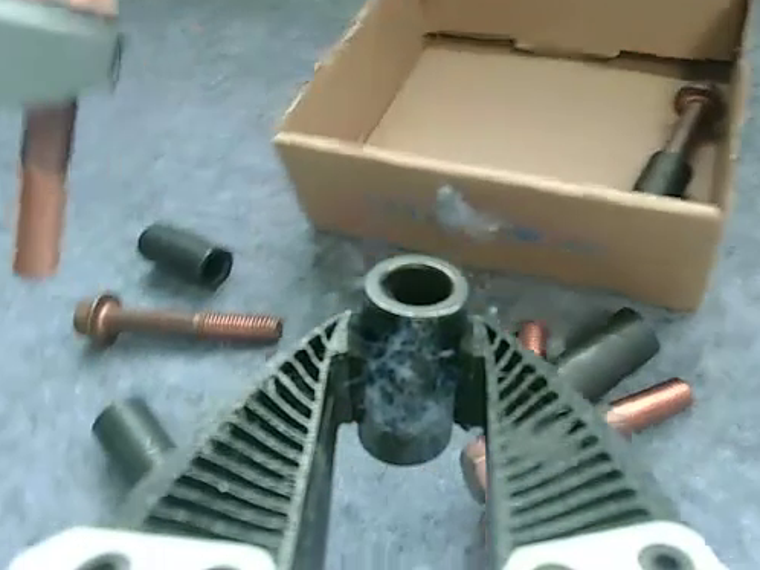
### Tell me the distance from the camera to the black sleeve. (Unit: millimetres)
The camera depth at the black sleeve is 109 mm.

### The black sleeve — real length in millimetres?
Physically, the black sleeve is about 35 mm in length.

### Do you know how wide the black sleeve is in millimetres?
A gripper closing on the black sleeve needs an opening of about 17 mm.

